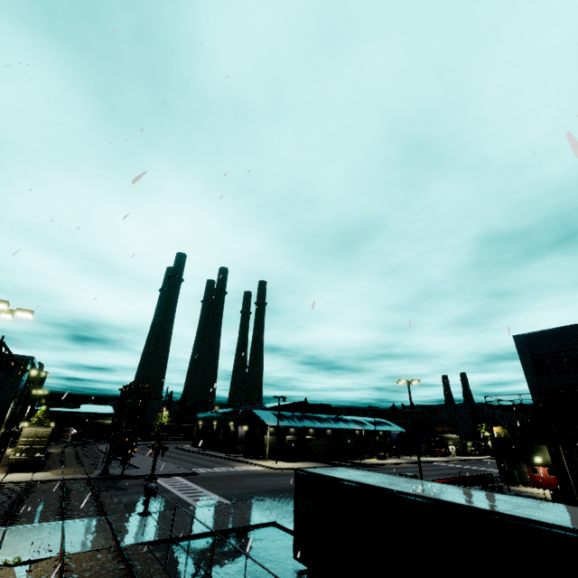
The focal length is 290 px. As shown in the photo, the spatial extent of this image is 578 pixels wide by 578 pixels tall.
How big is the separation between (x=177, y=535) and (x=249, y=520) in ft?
14.6

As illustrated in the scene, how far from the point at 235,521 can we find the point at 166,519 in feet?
13.1

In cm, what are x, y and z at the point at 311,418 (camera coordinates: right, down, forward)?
(453, 2654, 5919)

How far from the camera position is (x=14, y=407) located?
58094mm

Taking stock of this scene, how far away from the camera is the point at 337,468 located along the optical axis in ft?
41.5

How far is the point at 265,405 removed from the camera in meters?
62.9

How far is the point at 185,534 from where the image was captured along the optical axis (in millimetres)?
14750

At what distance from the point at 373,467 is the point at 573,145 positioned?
5695 centimetres

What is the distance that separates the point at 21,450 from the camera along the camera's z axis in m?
30.9

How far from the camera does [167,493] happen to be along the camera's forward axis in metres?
24.5

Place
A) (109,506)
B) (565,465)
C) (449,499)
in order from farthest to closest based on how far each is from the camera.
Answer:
(565,465), (109,506), (449,499)

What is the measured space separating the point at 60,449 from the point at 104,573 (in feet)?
199

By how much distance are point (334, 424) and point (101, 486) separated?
43.4 m

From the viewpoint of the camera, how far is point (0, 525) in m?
15.4

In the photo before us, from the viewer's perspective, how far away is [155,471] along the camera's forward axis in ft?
110

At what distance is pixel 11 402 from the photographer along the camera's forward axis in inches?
2010

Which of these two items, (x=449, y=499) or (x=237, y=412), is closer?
(x=449, y=499)

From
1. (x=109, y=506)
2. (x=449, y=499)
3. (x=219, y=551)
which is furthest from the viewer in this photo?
(x=109, y=506)

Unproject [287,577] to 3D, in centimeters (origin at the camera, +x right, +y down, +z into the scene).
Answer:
(-6, 1182, 1184)

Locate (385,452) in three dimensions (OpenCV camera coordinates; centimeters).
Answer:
(2375, 4048, 7138)

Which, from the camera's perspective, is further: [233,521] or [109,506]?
[109,506]

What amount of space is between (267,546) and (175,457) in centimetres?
4450

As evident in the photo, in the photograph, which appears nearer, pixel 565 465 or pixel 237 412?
pixel 565 465
